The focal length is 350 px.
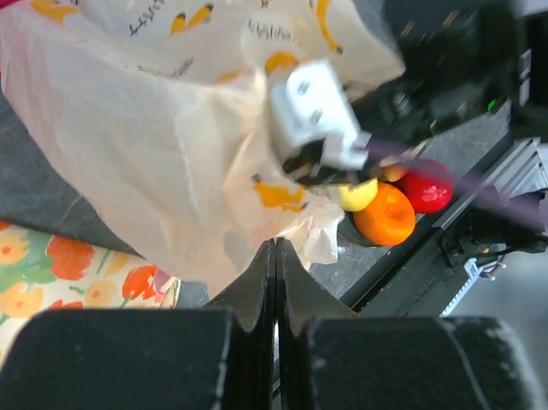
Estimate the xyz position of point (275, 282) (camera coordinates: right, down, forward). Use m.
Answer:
(0.001, 0.022, 0.100)

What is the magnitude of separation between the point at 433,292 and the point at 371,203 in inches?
9.26

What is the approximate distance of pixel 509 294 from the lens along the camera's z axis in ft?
2.205

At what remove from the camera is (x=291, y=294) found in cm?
8.8

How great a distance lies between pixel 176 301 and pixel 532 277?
0.733 m

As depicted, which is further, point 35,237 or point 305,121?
point 35,237

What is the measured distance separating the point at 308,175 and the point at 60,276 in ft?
0.732

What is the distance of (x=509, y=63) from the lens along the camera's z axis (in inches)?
7.90

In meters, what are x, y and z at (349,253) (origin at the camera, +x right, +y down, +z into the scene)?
(0.106, 0.068, 0.492)

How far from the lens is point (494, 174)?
0.683m

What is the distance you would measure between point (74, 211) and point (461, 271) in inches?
23.29

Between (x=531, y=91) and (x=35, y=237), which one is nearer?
(x=531, y=91)

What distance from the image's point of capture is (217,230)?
0.194 metres

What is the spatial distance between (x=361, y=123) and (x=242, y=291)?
196 mm

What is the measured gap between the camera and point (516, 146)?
73.7cm

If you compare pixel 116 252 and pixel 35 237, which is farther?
pixel 116 252

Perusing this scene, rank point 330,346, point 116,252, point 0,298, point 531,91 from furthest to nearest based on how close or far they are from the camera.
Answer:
1. point 116,252
2. point 0,298
3. point 531,91
4. point 330,346

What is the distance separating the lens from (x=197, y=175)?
193 millimetres

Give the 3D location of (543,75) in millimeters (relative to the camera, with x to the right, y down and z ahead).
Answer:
(166, -80, 210)

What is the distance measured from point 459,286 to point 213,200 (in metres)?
0.555

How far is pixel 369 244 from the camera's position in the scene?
47.8cm

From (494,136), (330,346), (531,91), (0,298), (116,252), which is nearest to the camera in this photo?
(330,346)

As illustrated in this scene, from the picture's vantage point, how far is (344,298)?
49.1 centimetres
